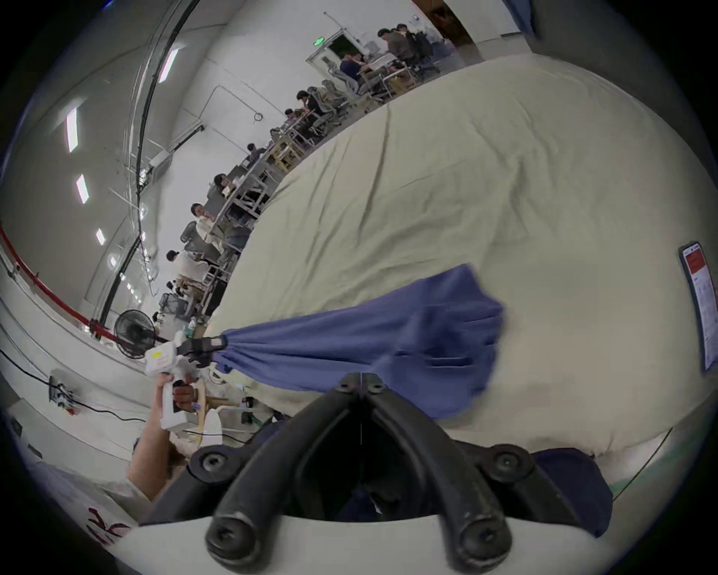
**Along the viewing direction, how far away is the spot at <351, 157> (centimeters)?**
About 72.6 cm

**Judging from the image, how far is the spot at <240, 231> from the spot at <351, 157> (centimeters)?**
About 226.2 cm

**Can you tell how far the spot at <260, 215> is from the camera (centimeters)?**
About 132.9 cm

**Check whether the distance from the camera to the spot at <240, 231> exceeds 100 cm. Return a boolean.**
True

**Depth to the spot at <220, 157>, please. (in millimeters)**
About 6742 mm

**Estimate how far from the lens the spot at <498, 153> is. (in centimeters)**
About 29.7 cm

